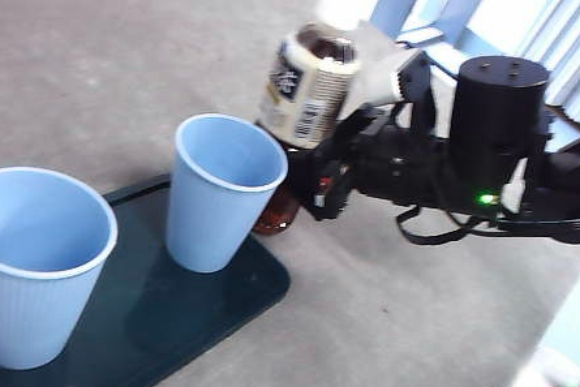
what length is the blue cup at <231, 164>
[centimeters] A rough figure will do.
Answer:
Around 12 centimeters
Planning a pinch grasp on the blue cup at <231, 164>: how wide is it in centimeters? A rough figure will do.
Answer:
Around 7 centimeters
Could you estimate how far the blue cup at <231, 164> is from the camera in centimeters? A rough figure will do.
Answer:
Around 48 centimeters
